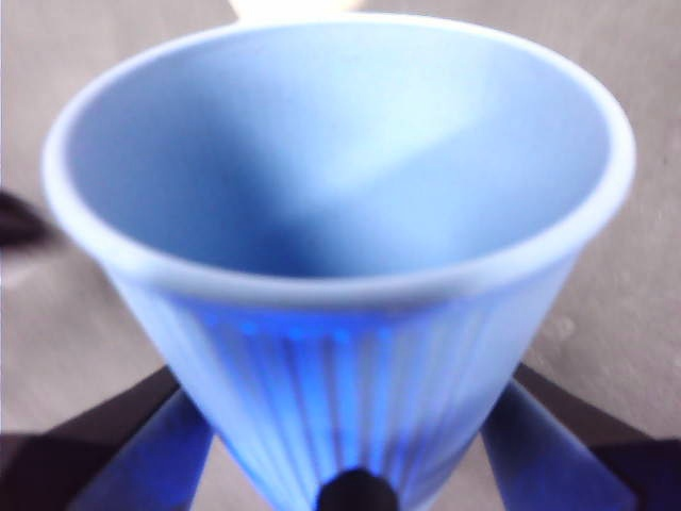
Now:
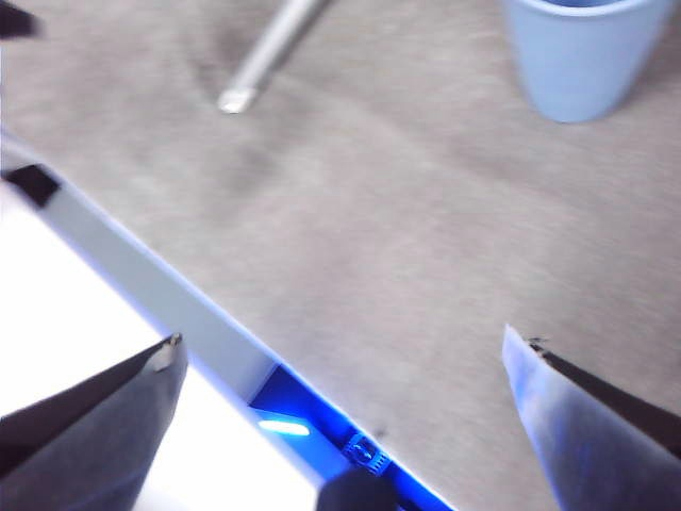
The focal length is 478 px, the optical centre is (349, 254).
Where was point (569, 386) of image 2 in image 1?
moved
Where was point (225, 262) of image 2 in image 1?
out of view
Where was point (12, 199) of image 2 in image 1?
out of view
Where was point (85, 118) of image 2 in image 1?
out of view
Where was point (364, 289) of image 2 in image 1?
out of view
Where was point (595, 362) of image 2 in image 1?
out of view
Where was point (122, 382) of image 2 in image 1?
on the gripper
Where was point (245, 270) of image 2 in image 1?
out of view
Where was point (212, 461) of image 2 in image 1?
on the gripper
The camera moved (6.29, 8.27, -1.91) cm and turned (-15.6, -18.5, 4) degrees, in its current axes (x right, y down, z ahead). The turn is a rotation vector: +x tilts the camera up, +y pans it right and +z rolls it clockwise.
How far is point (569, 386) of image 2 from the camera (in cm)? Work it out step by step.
Match in image 1: it moved, so can't triangulate
Depth ≈ 8.5 cm
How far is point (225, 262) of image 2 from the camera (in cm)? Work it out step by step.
Match in image 1: out of view, so can't triangulate
Depth ≈ 34.5 cm
